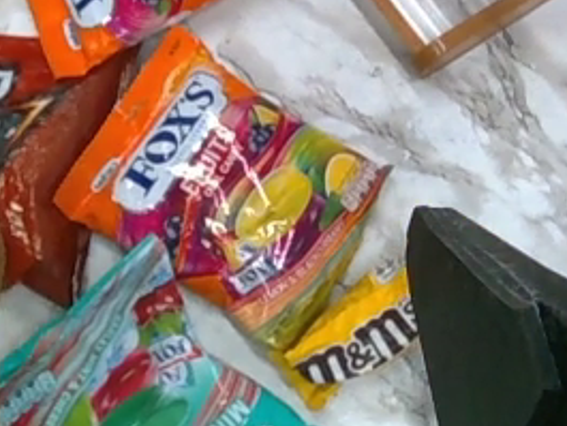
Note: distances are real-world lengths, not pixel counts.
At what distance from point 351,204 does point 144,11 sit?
0.171 metres

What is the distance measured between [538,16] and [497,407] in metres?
0.504

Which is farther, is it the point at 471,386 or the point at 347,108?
the point at 347,108

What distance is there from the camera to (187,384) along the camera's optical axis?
0.450 m

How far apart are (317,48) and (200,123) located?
0.104 metres

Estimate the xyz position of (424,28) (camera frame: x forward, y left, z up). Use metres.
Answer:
(0.555, -0.093, 0.122)

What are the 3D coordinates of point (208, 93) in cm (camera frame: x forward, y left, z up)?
(50.3, 4.5, 7.3)

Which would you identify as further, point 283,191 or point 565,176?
point 565,176

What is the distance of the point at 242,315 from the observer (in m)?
0.482

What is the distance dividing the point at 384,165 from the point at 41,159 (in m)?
0.203

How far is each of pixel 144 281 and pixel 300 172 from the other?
10.9 centimetres

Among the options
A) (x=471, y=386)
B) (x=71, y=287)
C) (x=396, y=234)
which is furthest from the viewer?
(x=396, y=234)

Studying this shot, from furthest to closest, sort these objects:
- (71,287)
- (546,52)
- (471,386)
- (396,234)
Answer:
(546,52)
(396,234)
(71,287)
(471,386)

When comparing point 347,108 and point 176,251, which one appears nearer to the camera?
point 176,251

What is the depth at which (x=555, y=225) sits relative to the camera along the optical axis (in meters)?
0.535

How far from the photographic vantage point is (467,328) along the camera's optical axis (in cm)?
11.9

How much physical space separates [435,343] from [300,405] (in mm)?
375

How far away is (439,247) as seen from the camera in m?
0.132

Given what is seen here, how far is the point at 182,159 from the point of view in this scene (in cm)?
49.1

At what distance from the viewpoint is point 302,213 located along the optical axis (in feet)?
1.597

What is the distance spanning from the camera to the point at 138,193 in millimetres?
488

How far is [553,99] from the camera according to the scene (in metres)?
0.553

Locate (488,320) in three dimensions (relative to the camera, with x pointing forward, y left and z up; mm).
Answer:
(109, -26, -13)
